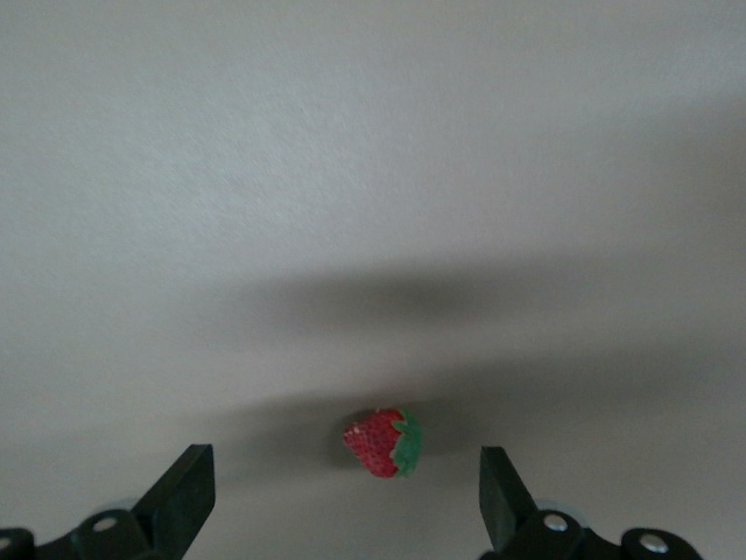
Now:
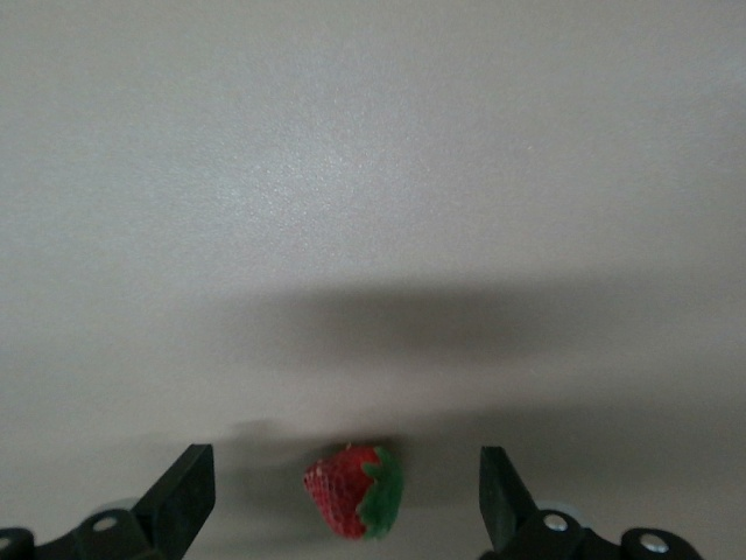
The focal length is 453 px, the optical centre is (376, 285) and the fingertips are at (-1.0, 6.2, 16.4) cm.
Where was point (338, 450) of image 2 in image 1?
[369, 412]
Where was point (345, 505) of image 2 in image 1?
[381, 453]
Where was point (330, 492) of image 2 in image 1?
[369, 445]
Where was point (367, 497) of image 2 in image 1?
[398, 446]
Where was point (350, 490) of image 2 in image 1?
[384, 442]
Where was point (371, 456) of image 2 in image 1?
[397, 416]
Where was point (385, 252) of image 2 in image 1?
[382, 239]
